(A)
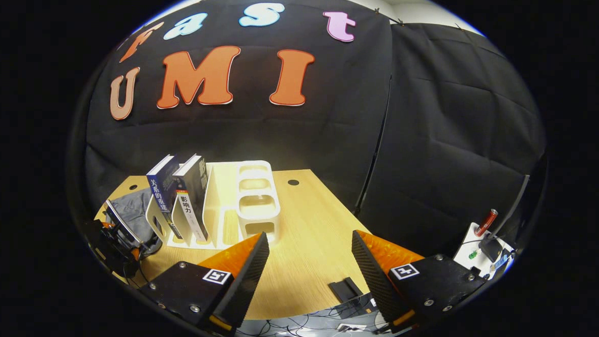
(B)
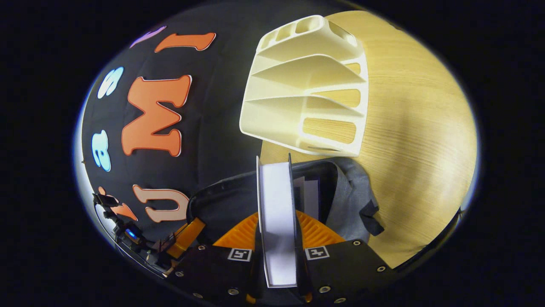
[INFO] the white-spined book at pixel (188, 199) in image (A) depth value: 32.2 cm.
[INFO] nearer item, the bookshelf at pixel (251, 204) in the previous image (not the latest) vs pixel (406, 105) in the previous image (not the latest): The bookshelf at pixel (251, 204) in the previous image (not the latest).
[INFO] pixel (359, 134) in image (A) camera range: 88.8 cm.
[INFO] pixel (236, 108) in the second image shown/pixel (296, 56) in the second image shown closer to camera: Pixel (296, 56) in the second image shown.
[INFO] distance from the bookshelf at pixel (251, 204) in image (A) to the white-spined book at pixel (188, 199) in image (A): 16.8 cm.
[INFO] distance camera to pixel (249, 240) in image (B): 8.3 cm.
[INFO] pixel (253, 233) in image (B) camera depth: 9.4 cm.
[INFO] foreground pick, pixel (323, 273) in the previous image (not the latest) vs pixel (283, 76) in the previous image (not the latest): Pixel (323, 273) in the previous image (not the latest).
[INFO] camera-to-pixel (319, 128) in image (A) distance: 81.2 cm.
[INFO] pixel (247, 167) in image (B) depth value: 68.6 cm.
